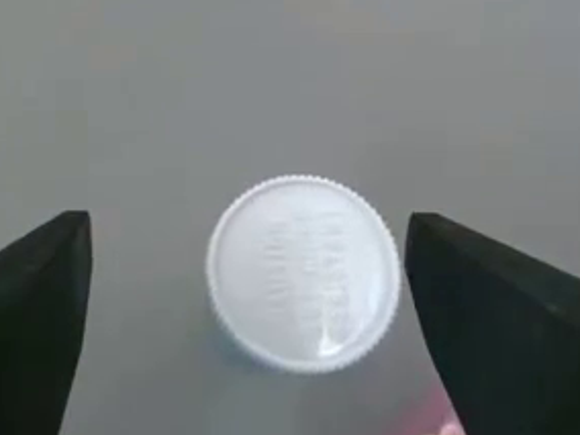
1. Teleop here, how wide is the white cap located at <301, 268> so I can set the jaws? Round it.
0.03 m
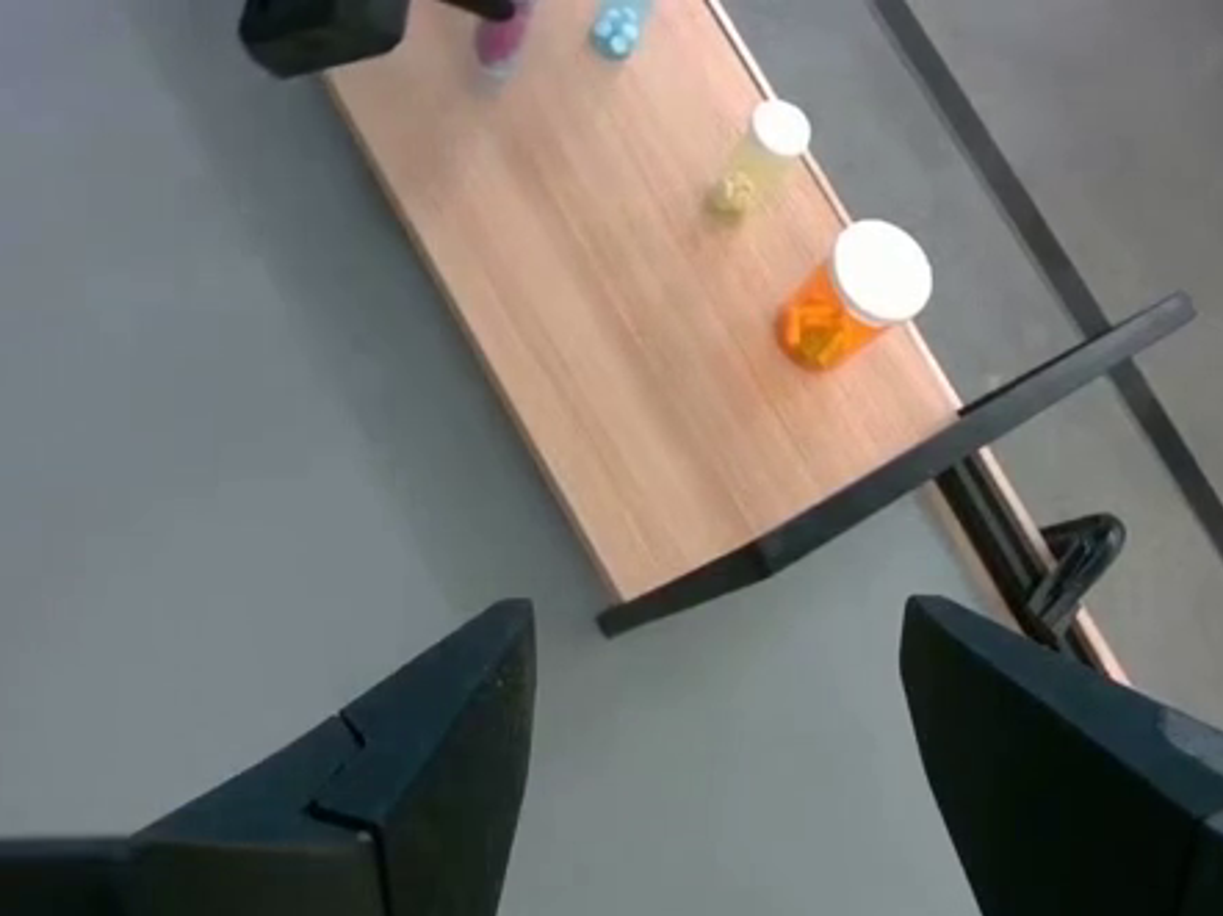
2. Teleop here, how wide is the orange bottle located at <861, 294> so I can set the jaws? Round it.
0.04 m
